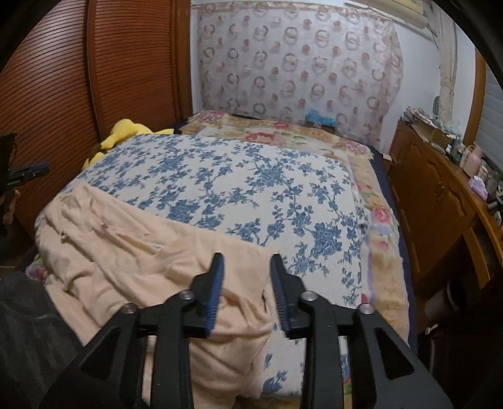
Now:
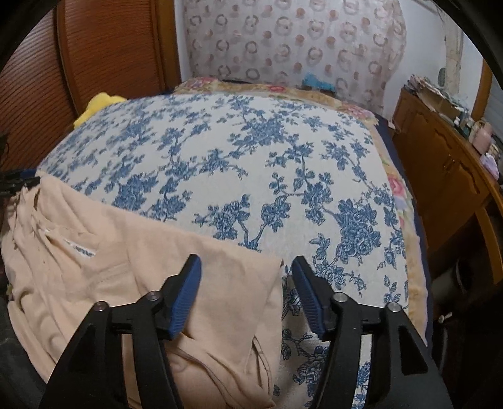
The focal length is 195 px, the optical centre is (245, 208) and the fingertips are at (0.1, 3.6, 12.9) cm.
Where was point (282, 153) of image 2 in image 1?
[281, 192]
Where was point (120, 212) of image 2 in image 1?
[177, 223]
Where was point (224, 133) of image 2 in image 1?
[242, 176]
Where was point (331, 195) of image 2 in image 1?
[310, 220]
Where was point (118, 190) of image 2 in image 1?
[169, 209]
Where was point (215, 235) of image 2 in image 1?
[241, 239]
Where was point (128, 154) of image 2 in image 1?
[171, 184]
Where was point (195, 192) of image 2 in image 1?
[226, 215]
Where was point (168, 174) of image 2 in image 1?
[206, 202]
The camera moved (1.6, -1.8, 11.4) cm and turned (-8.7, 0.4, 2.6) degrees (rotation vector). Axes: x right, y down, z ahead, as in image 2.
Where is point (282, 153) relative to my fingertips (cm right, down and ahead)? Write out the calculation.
Same point in image 1: (281, 192)
Lens distortion: small
Corrected for the turn = (281, 192) rotated by (8.7, -0.4, -2.6) degrees = (279, 160)
Disparity in y = 160 − 153 = 7 px, too small to triangulate
Depth ≈ 21.5 cm
Right of the camera ≈ 4.2 cm
Down from the camera ≈ -6.4 cm
Offset = (right, down, depth) − fingertips = (4.2, -6.4, 21.5) − (0.1, 3.6, 12.9) = (4.1, -10.0, 8.6) cm
Between the fingers? no
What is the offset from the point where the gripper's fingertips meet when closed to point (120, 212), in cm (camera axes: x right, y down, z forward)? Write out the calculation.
Same point in image 1: (177, 223)
Lens distortion: too large to triangulate
Depth ≈ 14.7 cm
Right of the camera ≈ -11.1 cm
Down from the camera ≈ 0.4 cm
Offset = (right, down, depth) − fingertips = (-11.1, 0.4, 14.7) − (0.1, 3.6, 12.9) = (-11.2, -3.2, 1.8) cm
Between the fingers? no
